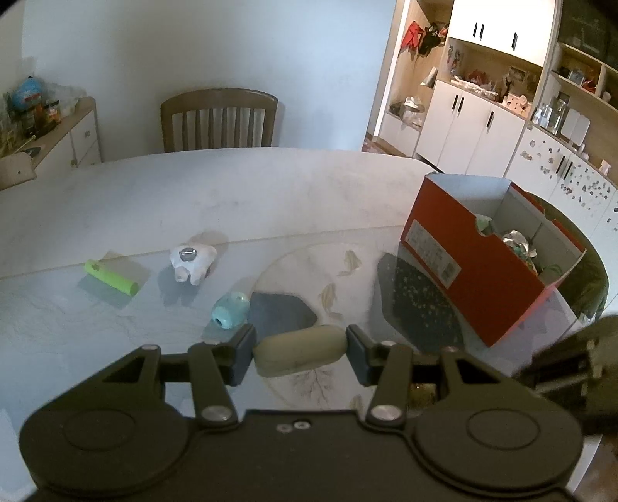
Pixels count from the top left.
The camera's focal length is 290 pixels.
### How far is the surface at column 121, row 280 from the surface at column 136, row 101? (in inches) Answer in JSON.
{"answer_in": 40.6}

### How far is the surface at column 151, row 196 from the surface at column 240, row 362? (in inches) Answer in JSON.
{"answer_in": 15.2}

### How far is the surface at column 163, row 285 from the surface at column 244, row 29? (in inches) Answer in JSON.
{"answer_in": 43.1}

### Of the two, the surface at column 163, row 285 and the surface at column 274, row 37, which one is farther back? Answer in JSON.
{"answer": "surface at column 274, row 37"}

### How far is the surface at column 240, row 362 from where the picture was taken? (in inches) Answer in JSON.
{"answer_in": 4.4}

